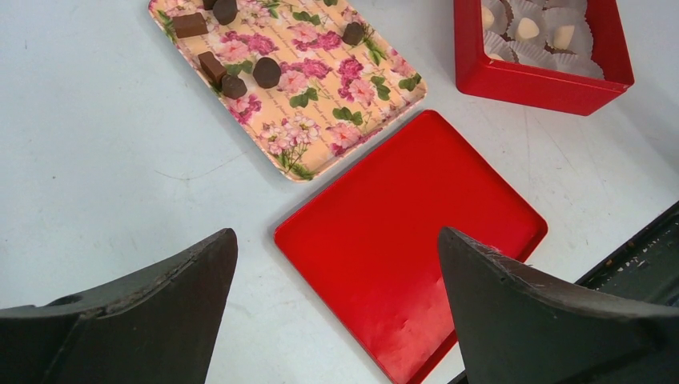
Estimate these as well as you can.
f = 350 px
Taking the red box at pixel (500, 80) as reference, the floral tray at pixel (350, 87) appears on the left side in the photo.
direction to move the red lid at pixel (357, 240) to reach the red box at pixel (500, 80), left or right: right
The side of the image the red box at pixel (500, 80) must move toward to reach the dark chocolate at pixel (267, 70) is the left.
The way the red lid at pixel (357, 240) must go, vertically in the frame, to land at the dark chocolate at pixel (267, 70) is up.
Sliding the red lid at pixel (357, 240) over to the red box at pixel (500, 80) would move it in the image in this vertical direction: up.
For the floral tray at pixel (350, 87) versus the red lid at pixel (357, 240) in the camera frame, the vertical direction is up.
